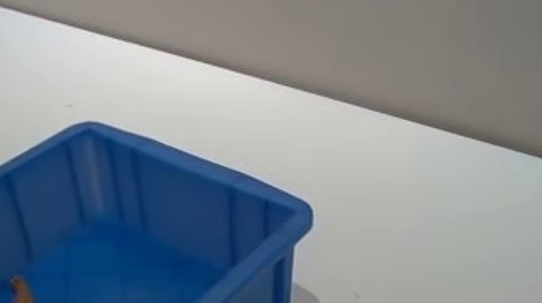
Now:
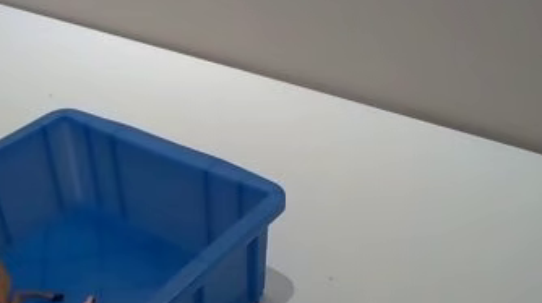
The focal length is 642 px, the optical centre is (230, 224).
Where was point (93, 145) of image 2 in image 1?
[115, 158]
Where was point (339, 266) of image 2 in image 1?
[366, 283]
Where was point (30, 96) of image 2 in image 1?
[50, 107]
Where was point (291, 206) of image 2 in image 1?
[319, 225]
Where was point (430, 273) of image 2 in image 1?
[460, 290]
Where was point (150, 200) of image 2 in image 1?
[173, 215]
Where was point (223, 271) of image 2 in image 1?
[250, 291]
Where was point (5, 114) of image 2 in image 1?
[26, 125]
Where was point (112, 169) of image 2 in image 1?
[135, 183]
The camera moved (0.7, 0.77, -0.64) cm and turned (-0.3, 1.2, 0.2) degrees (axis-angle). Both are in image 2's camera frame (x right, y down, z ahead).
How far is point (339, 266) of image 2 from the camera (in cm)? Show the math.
In image 1: (366, 283)
Lens distortion: small
Without the rotation = (366, 283) rotated by (0.3, -1.2, -0.2) degrees = (352, 279)
Shift in x = 352 - 339 = 13 px
Pixels from centre = 352 - 230 = 122 px
Depth = (focal length × move right - pixels from centre × move ahead) / shift = (642 × 0.7 - 122 × (-0.64)) / 13 = (449.4 - (-78.08)) / 13 = 527.48 / 13 = 40.6 cm
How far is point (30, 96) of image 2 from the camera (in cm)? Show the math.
In image 1: (50, 107)
Lens distortion: small
Without the rotation = (50, 107) rotated by (0.3, -1.2, -0.2) degrees = (35, 103)
Shift in y = 103 - 96 = 7 px, too small to triangulate
Depth by eye ≈ 58.2 cm
